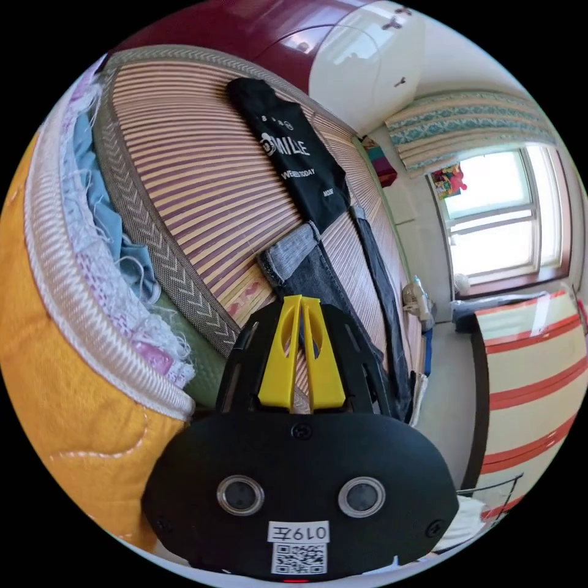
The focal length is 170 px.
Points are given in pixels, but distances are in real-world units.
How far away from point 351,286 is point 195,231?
407mm

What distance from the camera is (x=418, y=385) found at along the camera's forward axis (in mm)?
1049

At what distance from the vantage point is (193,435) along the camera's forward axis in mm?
42

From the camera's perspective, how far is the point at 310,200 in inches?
13.79

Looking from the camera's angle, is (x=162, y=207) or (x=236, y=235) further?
(x=236, y=235)

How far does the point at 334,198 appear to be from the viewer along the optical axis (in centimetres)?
45.3

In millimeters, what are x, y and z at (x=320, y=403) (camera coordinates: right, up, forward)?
(9, -41, 61)

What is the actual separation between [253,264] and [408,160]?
1880mm

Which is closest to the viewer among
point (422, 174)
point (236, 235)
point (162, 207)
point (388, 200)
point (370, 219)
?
point (162, 207)

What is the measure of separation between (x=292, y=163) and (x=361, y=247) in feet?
1.278

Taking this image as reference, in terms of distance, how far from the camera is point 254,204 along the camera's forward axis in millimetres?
245

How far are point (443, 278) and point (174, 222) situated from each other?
256.7 centimetres

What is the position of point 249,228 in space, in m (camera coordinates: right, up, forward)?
(-0.069, 0.104, 0.234)

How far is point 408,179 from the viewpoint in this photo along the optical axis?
1301mm

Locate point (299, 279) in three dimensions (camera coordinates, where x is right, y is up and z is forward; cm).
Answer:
(0.3, 3.4, 29.3)

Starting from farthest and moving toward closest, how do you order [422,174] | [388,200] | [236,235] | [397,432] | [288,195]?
1. [388,200]
2. [422,174]
3. [288,195]
4. [236,235]
5. [397,432]

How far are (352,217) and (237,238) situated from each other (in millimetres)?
522

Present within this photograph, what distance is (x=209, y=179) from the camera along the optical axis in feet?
0.601

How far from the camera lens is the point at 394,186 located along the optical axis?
55.84 inches

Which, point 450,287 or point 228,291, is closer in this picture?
point 228,291

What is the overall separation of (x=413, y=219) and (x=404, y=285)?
2.726ft

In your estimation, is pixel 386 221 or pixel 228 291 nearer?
pixel 228 291

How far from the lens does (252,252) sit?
0.234 metres
